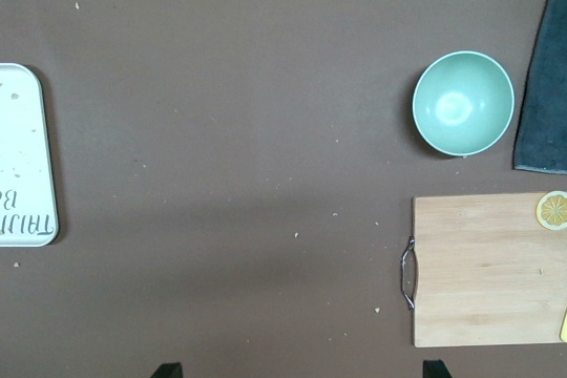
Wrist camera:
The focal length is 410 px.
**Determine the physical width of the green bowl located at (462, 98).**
13.3 cm

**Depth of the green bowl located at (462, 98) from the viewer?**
56.5 cm

